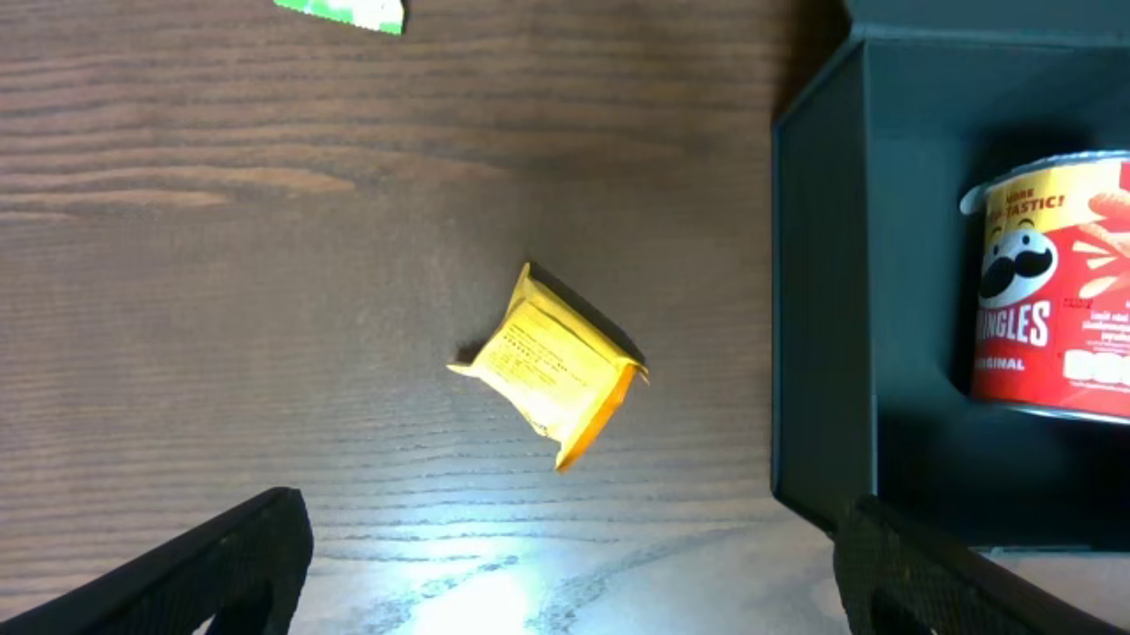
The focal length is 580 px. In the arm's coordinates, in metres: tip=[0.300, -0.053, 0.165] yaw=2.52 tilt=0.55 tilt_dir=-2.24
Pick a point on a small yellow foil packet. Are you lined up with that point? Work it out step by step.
Small yellow foil packet: at (551, 362)
Going straight down, the gripper lands at: (555, 430)
Offset right in the picture ≈ -0.002 m
Offset up in the picture ≈ 0.029 m
Picture right, in the arm's axes = (cos(yaw), sin(yaw)) = (cos(2.52), sin(2.52)) = (-0.813, 0.582)
Picture up, in the arm's axes = (-sin(yaw), cos(yaw)) = (-0.582, -0.813)
Move = offset right * picture right + offset up * picture up = -0.002 * (-0.813, 0.582) + 0.029 * (-0.582, -0.813) = (-0.015, -0.025) m
Goal = tip + move = (0.300, -0.053) + (-0.015, -0.025) = (0.285, -0.078) m
Distance to move = sqrt((-0.015)^2 + (-0.025)^2) = 0.029 m
Lined up (within 0.02 m)? 0.029 >= 0.02, so no
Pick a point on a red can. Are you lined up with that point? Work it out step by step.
Red can: at (1053, 290)
Going straight down, the gripper lands at: (555, 430)
Offset right in the picture ≈ 0.191 m
Offset up in the picture ≈ 0.057 m
Picture right, in the arm's axes = (cos(yaw), sin(yaw)) = (cos(2.52), sin(2.52)) = (-0.813, 0.582)
Picture up, in the arm's axes = (-sin(yaw), cos(yaw)) = (-0.582, -0.813)
Move = offset right * picture right + offset up * picture up = 0.191 * (-0.813, 0.582) + 0.057 * (-0.582, -0.813) = (-0.188, 0.065) m
Goal = tip + move = (0.300, -0.053) + (-0.188, 0.065) = (0.112, 0.012) m
Distance to move = sqrt((-0.188)^2 + 0.065^2) = 0.199 m
Lined up (within 0.02 m)? 0.199 >= 0.02, so no
